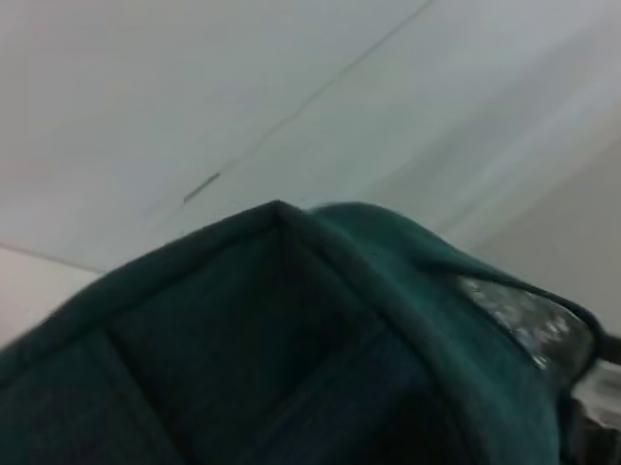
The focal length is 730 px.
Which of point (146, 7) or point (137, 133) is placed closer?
point (146, 7)

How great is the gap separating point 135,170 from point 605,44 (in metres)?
0.733

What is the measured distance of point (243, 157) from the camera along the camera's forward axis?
669 mm

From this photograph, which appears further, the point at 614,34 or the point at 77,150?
the point at 614,34

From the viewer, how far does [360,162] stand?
0.842 m

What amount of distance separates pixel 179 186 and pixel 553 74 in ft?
1.944

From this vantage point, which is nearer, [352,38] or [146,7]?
[146,7]

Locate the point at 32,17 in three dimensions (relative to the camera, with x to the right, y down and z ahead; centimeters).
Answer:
(-14.9, -11.6, 40.1)

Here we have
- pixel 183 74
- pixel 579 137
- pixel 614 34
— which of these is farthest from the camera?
pixel 579 137

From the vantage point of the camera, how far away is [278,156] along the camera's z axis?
70.7 centimetres

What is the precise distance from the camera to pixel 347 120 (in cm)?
73.1

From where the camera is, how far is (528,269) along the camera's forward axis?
1.649 m

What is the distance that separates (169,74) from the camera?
0.507 m

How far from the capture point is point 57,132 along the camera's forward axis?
19.35 inches

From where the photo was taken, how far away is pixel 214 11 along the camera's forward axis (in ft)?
1.578

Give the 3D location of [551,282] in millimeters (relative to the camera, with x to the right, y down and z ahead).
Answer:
(536, 110, 1631)

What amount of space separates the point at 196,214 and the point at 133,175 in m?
0.128

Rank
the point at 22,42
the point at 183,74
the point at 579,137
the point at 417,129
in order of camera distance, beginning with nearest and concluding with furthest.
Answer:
the point at 22,42, the point at 183,74, the point at 417,129, the point at 579,137

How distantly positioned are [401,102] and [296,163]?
5.24 inches

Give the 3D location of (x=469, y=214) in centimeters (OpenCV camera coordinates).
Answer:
(29.9, -3.4, 137.9)

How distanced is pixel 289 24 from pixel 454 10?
0.205 m

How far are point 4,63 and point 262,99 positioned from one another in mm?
230

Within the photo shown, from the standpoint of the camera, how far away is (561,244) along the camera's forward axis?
1.640 meters
